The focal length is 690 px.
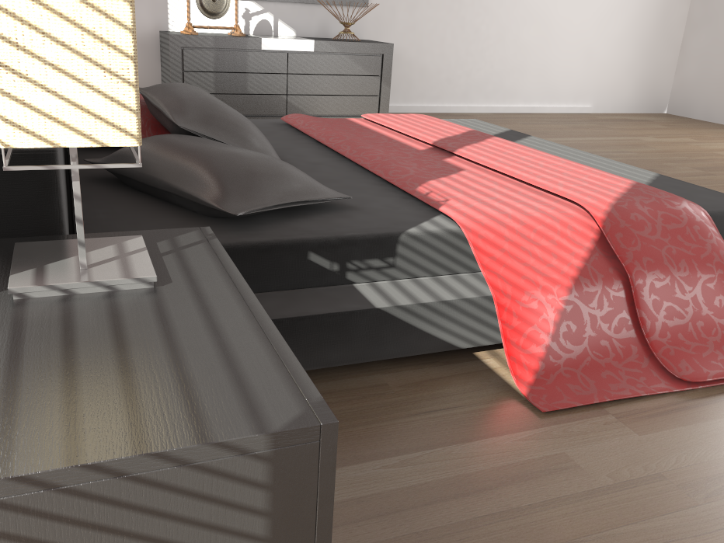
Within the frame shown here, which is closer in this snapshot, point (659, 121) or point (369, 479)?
point (369, 479)

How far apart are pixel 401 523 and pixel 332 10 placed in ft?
16.8

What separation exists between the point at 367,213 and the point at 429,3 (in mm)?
4597

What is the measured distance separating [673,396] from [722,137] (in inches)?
199

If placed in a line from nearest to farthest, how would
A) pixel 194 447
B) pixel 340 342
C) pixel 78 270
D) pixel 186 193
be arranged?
pixel 194 447 < pixel 78 270 < pixel 340 342 < pixel 186 193

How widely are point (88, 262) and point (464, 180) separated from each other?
4.65 ft

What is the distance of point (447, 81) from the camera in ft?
20.5

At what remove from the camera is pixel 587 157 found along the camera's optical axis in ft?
9.51

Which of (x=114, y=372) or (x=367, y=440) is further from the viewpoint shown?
(x=367, y=440)

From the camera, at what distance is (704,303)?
1879 millimetres

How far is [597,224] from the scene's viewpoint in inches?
76.5

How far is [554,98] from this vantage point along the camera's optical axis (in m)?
6.75

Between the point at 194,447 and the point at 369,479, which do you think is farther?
the point at 369,479

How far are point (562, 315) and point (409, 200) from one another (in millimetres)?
573

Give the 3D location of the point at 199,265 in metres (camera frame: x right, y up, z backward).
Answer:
(-0.27, 0.01, -1.12)

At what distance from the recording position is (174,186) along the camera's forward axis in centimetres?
175

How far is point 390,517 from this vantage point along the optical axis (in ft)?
3.96

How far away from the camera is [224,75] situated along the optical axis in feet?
16.2

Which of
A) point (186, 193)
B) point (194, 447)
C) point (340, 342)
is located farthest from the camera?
point (186, 193)

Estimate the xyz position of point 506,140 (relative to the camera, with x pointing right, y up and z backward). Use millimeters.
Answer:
(593, 535, -2841)

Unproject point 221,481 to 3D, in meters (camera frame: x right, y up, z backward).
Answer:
(-0.14, -0.21, -0.69)

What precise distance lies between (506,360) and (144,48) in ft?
14.7

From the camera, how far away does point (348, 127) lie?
3.10m
